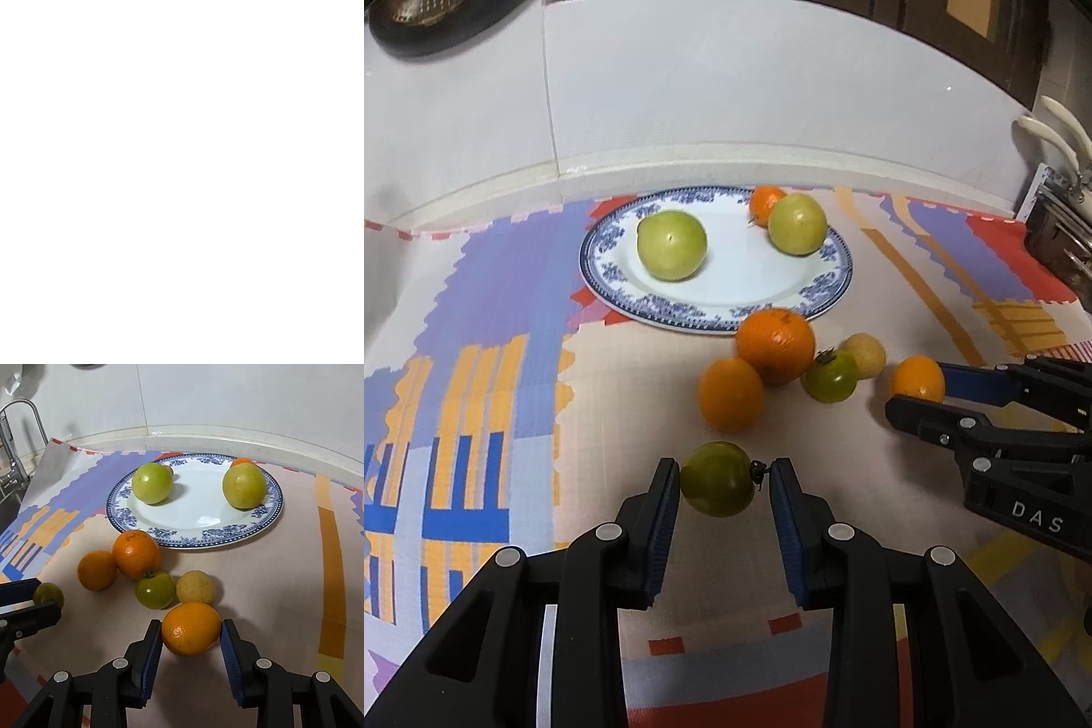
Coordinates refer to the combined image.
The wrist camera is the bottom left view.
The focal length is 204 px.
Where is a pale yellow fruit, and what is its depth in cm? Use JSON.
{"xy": [195, 588], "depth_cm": 13.9}
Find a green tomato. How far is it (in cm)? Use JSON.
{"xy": [155, 590], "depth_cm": 13.8}
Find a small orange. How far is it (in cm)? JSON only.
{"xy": [191, 628], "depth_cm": 10.4}
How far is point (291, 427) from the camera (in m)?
0.23
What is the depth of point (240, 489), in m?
0.19
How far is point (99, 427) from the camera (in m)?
0.34
